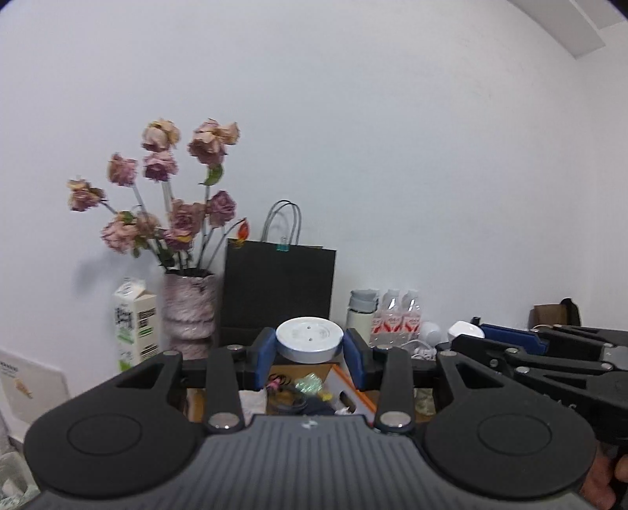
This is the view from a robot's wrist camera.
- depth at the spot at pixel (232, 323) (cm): 64
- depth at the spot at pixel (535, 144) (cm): 89
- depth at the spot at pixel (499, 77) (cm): 82
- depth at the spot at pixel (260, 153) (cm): 71
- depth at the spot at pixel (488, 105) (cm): 82
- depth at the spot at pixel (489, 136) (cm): 83
